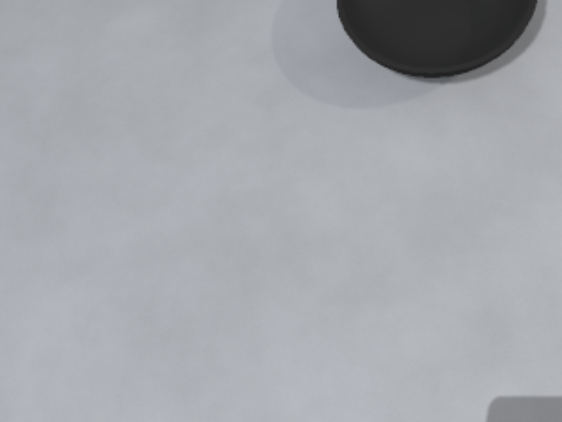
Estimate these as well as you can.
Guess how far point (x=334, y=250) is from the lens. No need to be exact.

about 41 cm

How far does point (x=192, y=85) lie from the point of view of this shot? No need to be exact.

about 47 cm

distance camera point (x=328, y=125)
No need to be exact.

about 44 cm

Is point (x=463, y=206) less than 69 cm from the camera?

yes

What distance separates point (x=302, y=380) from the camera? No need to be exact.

about 38 cm

